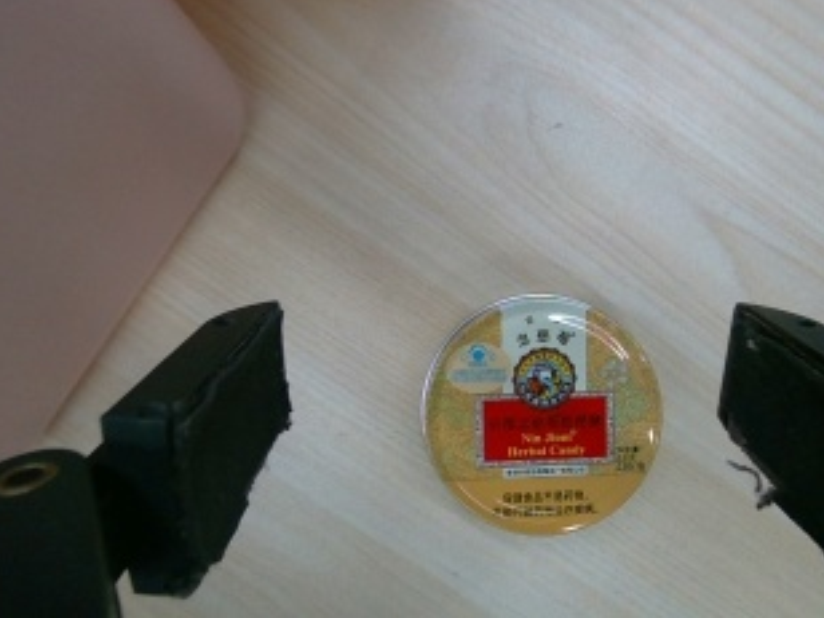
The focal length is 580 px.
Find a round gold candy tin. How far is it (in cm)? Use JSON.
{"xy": [541, 410], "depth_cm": 16.7}
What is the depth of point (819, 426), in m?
0.073
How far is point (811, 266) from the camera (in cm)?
19.3
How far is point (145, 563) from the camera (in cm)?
6.3
